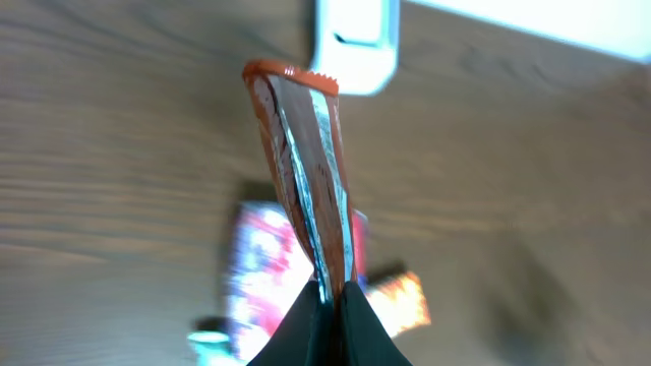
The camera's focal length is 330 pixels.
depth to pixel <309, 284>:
9.2 cm
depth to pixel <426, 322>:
39.2 cm
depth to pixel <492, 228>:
46.2 cm
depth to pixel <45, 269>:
26.5 cm
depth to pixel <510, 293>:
45.2 cm
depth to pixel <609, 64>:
68.5 cm
